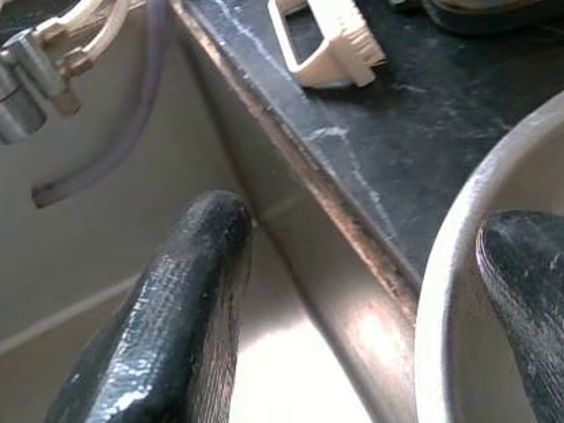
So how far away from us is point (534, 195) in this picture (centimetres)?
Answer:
~13.0 centimetres.
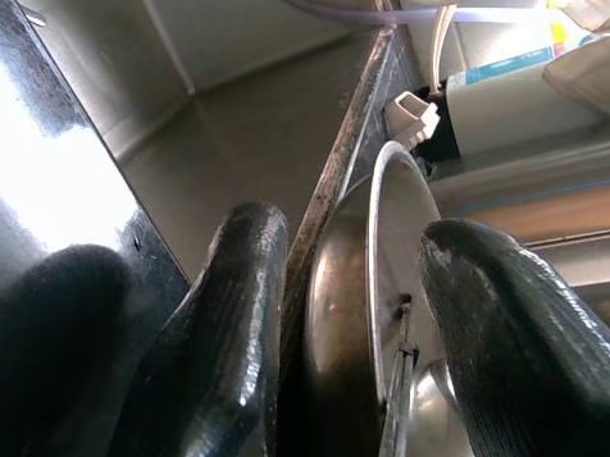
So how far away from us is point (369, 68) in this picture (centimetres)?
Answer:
~34.2 centimetres.
